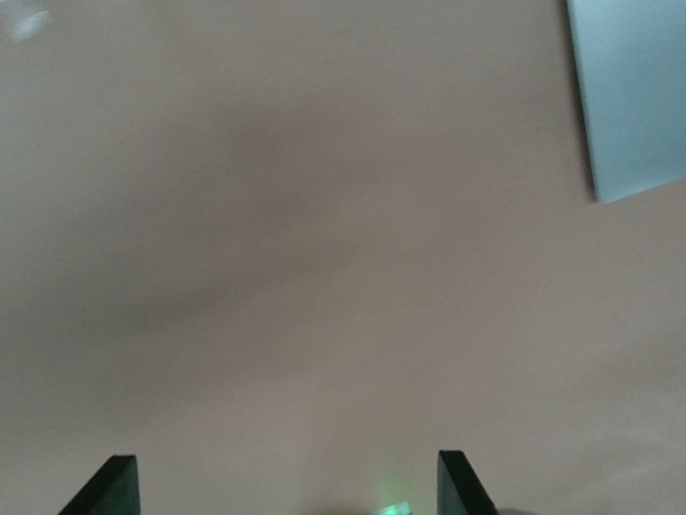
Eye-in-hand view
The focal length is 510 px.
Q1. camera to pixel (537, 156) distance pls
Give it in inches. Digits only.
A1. 17.2

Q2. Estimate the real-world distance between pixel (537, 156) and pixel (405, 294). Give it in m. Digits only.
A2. 0.170

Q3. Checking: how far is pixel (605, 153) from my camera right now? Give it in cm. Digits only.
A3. 43.5

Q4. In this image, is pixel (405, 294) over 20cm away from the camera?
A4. yes

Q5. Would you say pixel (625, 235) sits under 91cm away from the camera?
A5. yes

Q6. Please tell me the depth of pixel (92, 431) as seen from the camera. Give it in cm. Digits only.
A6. 54.8

